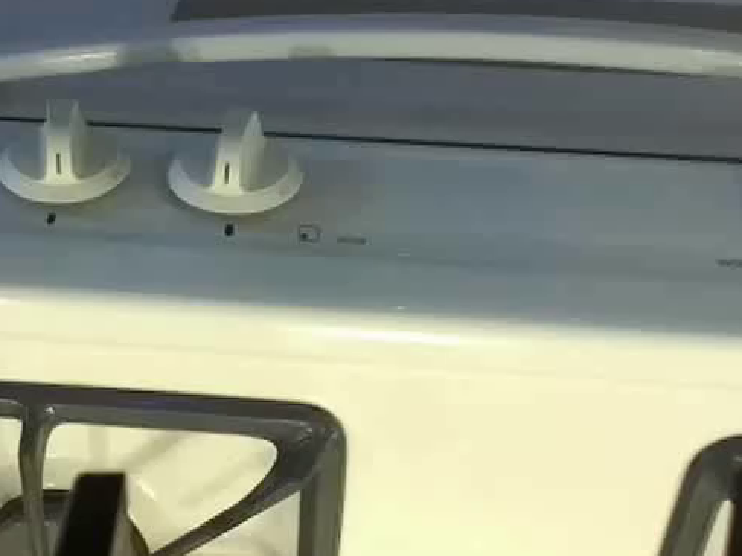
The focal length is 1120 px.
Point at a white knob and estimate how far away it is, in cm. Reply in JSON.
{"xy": [246, 182], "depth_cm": 46.7}
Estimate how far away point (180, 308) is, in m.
0.441
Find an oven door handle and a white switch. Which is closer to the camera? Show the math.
Oven door handle: at (401, 37), depth ≈ 52.9 cm
White switch: at (63, 166), depth ≈ 47.0 cm
Comparison: 47.0 < 52.9
Closer: white switch
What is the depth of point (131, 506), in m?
0.514
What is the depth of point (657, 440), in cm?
45.0
